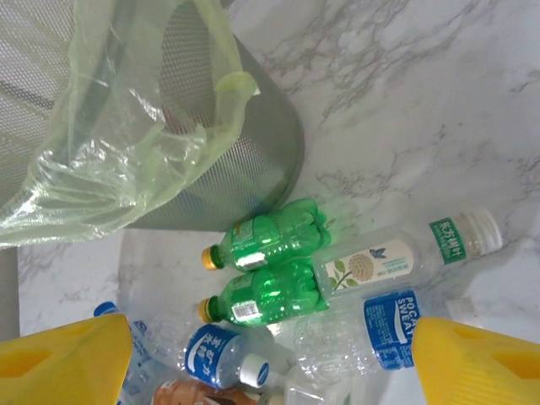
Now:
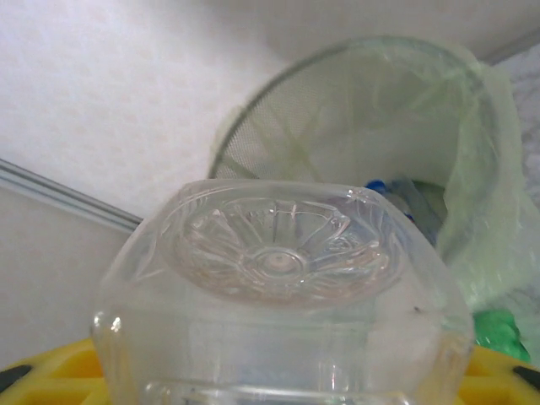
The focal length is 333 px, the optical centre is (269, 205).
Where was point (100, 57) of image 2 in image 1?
out of view
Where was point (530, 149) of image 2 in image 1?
[342, 27]
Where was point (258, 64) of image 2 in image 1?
out of view
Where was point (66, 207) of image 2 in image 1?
out of view
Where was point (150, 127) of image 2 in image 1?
out of view
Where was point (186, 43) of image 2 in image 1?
out of view
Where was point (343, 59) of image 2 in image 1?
out of view
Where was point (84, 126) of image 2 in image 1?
out of view
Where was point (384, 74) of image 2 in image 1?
out of view
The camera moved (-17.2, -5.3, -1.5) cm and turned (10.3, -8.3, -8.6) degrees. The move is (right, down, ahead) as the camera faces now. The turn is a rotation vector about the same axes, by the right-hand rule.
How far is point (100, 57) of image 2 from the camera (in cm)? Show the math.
Same point in image 1: out of view, so can't triangulate
Estimated depth ≈ 48.9 cm
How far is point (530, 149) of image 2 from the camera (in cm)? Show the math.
Same point in image 1: (342, 27)
Lens distortion: small
Without the rotation = (342, 27) rotated by (-10.3, 8.3, 8.6) degrees = (408, 107)
Parallax in x = 408 - 530 = -122 px
Pixels from centre = 408 - 269 = 139 px
Depth = (focal length * move right - pixels from centre * move ahead) / parallax = (333 * (-17.2) - 139 * (-1.5)) / (-122) = (-5727.6 - (-208.5)) / (-122) = -5519.1 / (-122) = 45.2 cm
